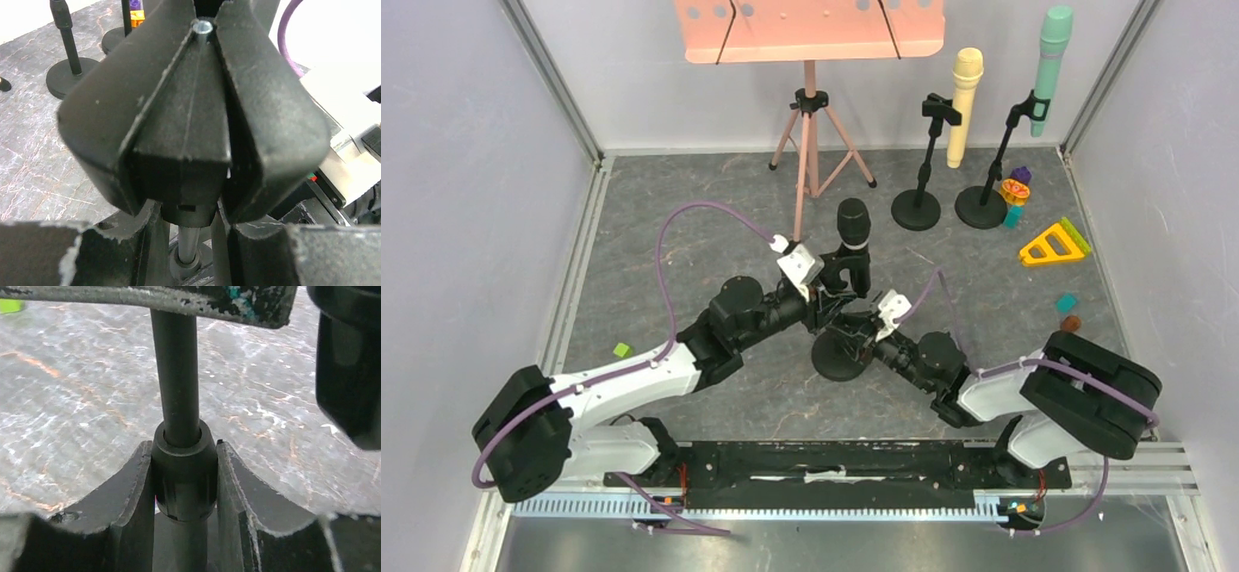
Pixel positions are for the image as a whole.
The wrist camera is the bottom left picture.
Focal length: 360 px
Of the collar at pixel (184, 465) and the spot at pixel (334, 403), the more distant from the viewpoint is the collar at pixel (184, 465).
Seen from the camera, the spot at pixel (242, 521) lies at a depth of 2.8 inches.
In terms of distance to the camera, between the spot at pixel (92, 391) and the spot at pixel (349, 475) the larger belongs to the spot at pixel (92, 391).
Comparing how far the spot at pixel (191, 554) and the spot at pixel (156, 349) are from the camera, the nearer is the spot at pixel (156, 349).
